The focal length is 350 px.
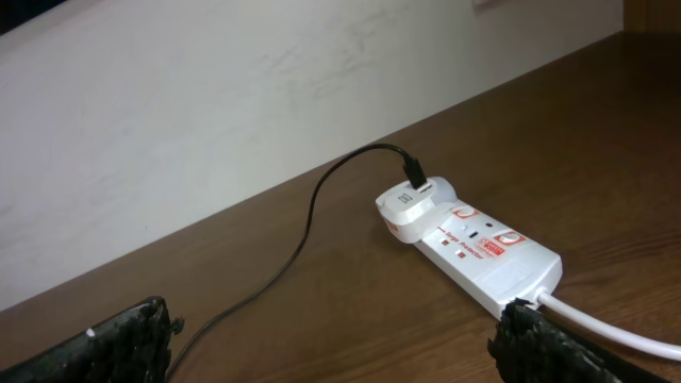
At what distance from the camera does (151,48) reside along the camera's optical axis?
0.515 m

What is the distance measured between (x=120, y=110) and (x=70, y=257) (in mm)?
320

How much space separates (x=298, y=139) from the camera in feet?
1.987

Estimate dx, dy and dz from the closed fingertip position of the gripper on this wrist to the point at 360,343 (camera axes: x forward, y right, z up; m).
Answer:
(0.195, 0.019, -0.094)

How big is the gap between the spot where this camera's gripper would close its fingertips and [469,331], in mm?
206

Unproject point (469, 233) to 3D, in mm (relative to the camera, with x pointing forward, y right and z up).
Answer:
(306, 117, -38)

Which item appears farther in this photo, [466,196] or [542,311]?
[466,196]

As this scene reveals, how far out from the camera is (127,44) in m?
0.508

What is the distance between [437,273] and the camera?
318 millimetres

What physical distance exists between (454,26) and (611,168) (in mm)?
336

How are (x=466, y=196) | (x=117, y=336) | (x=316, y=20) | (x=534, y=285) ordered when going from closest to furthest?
(x=117, y=336) → (x=534, y=285) → (x=466, y=196) → (x=316, y=20)

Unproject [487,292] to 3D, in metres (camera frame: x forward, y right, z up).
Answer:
(0.251, 0.110, -0.074)

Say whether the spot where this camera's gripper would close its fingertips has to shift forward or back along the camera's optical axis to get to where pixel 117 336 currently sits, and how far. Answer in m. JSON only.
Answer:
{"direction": "back", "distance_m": 0.022}

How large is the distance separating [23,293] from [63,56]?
1.570 feet

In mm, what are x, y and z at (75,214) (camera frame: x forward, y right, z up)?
(613, -470, -43)

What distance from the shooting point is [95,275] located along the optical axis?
2.092 ft

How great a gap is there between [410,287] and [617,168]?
9.25 inches

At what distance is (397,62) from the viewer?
0.568m

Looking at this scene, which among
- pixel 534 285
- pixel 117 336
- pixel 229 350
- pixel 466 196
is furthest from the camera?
pixel 466 196

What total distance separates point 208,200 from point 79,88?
26.0cm

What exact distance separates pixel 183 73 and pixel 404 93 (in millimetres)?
360

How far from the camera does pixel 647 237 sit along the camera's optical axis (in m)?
0.263

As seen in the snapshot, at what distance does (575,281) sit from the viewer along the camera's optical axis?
0.843 ft

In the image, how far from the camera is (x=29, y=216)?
23.80 inches

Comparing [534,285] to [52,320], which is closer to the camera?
[534,285]

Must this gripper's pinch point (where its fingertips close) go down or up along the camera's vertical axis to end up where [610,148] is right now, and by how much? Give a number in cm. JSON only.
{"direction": "up", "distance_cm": 7.9}

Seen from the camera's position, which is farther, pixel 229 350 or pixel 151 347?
pixel 229 350
